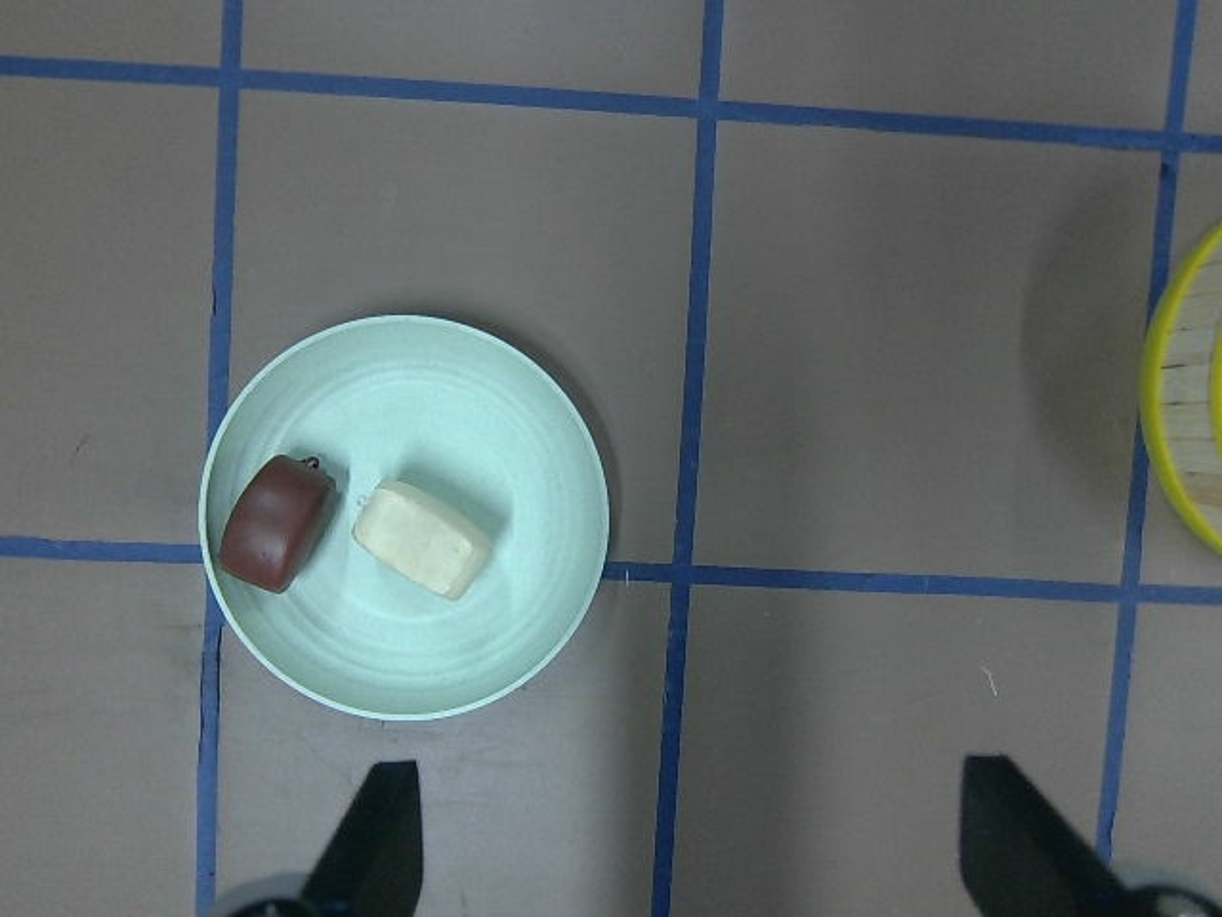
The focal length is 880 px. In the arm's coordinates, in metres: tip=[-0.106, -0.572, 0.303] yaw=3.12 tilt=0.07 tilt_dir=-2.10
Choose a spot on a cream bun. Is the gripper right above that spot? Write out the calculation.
Cream bun: pixel (424, 539)
Where the gripper would land: (622, 542)
Gap right in the image: about -0.095 m
Gap up in the image: about 0.009 m
Image right, in the arm's axes = (cos(yaw), sin(yaw)) = (cos(3.12), sin(3.12)) = (-1.000, 0.022)
Image up, in the arm's axes = (-sin(yaw), cos(yaw)) = (-0.022, -1.000)
Move = gap right * image right + gap up * image up = -0.095 * (-1.000, 0.022) + 0.009 * (-0.022, -1.000) = (0.095, -0.011) m
Goal = tip + move = (-0.106, -0.572) + (0.095, -0.011) = (-0.011, -0.583) m
Distance to move = sqrt(0.095^2 + (-0.011)^2) = 0.096 m
Lined up (within 0.02 m)? 0.096 >= 0.02, so no
